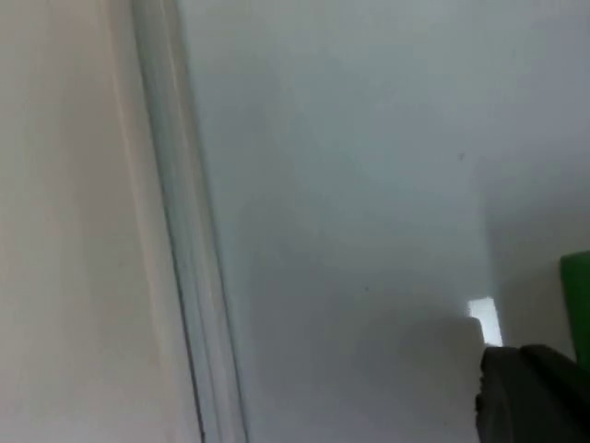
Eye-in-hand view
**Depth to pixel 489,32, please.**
Relative to the camera, pixel 489,32 sits at a depth of 15.0 centimetres.

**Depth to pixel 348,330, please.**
Relative to the camera, pixel 348,330 sits at a depth of 14.4 centimetres.

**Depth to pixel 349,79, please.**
Relative to the camera, pixel 349,79 sits at a depth of 14.8 centimetres.

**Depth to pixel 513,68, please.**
Relative to the camera, pixel 513,68 sits at a depth of 15.0 centimetres.

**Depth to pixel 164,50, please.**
Relative to the camera, pixel 164,50 sits at a depth of 14.6 centimetres.

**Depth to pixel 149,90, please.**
Relative to the camera, pixel 149,90 sits at a depth of 14.6 centimetres.

